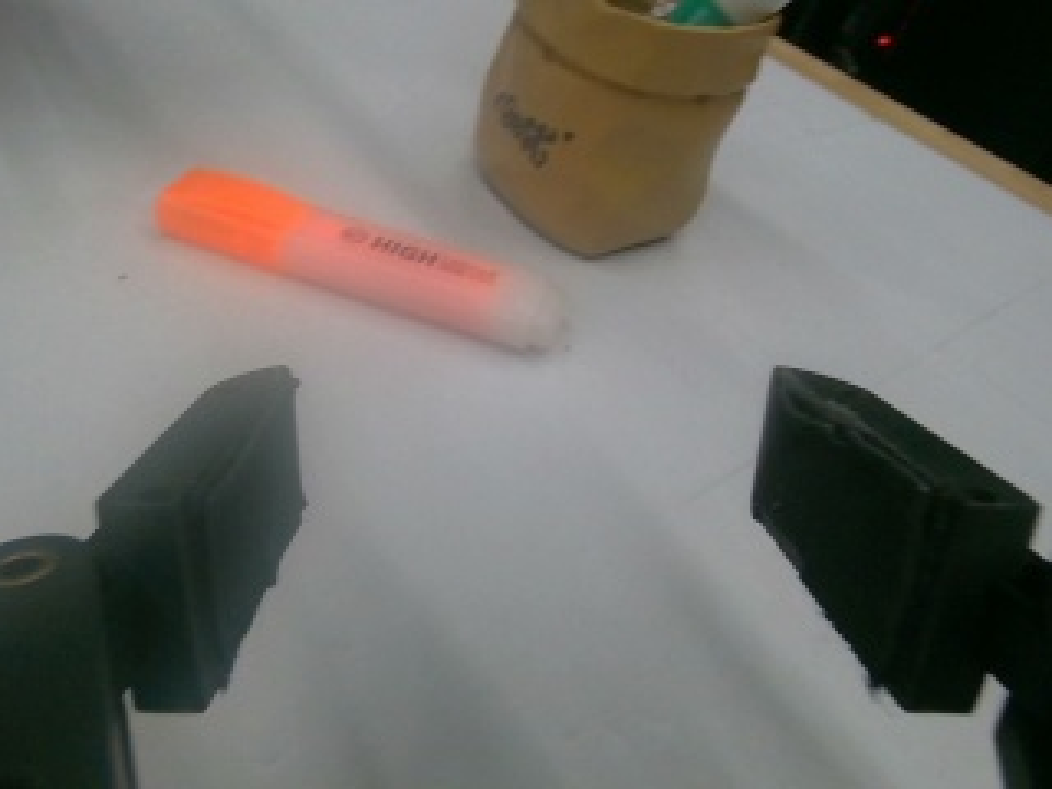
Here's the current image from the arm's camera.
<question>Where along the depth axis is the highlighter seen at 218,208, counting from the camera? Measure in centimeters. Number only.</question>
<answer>20.4</answer>
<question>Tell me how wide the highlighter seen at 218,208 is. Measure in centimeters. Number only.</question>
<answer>2.1</answer>
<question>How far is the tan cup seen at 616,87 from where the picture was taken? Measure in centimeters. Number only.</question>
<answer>19.9</answer>
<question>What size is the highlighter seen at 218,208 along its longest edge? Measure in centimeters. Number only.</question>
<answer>12.1</answer>
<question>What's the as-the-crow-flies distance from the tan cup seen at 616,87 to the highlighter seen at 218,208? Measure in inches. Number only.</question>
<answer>4.6</answer>
